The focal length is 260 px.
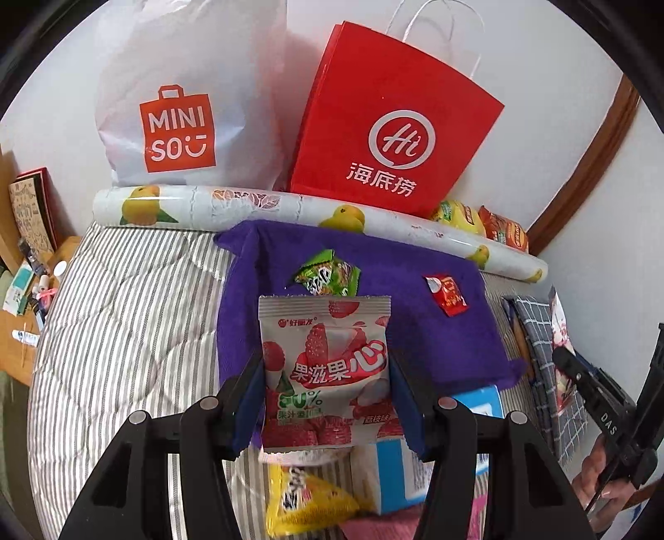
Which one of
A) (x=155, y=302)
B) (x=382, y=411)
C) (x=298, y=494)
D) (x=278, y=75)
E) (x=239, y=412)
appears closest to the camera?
(x=239, y=412)

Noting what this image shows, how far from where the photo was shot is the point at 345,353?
0.354 ft

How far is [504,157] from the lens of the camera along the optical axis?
39.1 centimetres

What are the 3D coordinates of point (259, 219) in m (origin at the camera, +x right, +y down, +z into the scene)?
(-0.077, -0.077, 0.273)

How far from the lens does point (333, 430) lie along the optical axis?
0.310ft

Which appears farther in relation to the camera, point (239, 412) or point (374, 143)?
point (374, 143)

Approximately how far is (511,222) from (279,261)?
0.559 metres

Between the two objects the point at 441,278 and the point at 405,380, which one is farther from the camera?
the point at 441,278

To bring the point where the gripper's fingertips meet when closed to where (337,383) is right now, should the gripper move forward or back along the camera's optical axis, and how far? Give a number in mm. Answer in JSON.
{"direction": "back", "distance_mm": 28}

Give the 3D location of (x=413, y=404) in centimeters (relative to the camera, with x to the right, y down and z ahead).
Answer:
(2.8, 3.8, 7.4)

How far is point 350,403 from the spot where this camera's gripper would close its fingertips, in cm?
3.5

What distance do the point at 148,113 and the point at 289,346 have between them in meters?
0.276

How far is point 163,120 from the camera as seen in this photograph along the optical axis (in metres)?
0.181

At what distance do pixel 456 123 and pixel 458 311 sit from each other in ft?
0.829

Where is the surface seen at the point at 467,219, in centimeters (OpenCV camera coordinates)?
(27.3, -13.6, 43.1)

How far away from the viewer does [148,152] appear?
204 mm

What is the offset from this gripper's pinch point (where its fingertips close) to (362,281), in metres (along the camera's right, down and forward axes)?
(0.042, -0.044, 0.183)

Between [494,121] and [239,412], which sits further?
[494,121]

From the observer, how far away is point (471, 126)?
237mm

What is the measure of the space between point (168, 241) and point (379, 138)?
0.933 ft

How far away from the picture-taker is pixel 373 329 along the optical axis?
115mm

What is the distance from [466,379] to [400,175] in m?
0.279

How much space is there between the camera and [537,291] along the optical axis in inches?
19.54

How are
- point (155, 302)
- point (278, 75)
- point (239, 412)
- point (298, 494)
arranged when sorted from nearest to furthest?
point (239, 412) → point (298, 494) → point (155, 302) → point (278, 75)

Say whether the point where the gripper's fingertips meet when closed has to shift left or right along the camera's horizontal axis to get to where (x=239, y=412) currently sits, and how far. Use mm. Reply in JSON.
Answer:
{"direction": "left", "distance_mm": 28}

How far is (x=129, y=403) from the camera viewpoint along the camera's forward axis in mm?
159

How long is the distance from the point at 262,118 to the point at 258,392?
26.2cm
